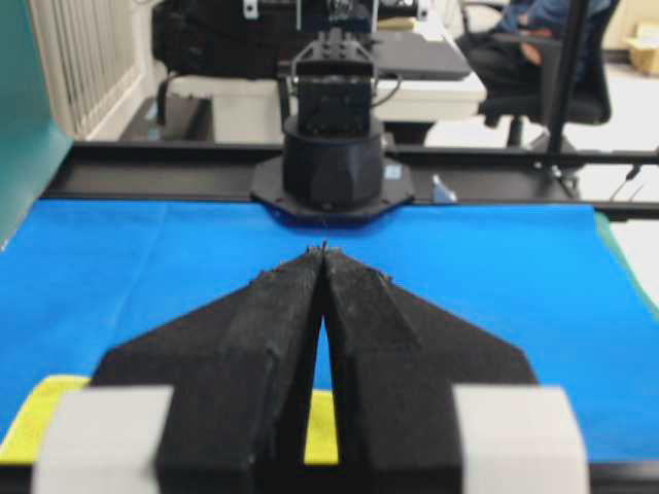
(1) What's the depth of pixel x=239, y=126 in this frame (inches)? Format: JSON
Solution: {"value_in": 55.6}
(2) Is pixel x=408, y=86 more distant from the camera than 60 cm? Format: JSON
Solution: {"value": true}
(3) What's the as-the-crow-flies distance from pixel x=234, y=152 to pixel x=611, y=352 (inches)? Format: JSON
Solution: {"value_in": 24.0}
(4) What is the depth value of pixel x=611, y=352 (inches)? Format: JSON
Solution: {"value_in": 23.3}
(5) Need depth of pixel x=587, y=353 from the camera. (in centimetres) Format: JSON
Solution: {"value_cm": 59.1}
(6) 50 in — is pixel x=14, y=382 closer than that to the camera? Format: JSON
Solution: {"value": true}
